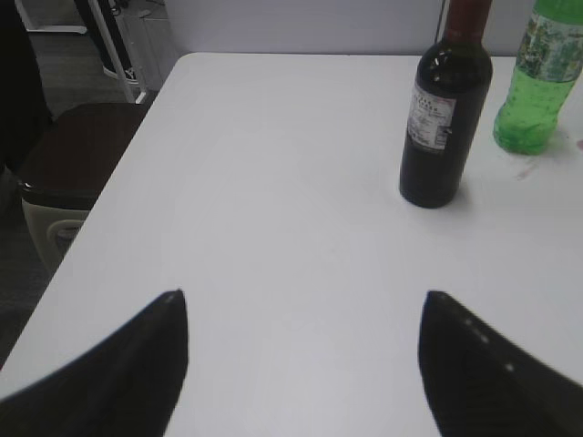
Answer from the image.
Does reaching the bottle seen at <444, 127> mean moving the hand left or right?
=> right
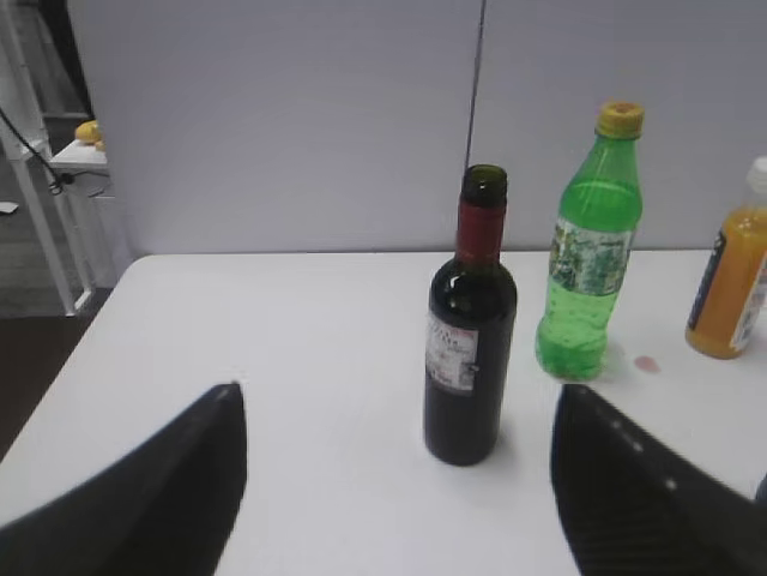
Does reaching the green plastic bottle mean moving the hand left or right?
=> right
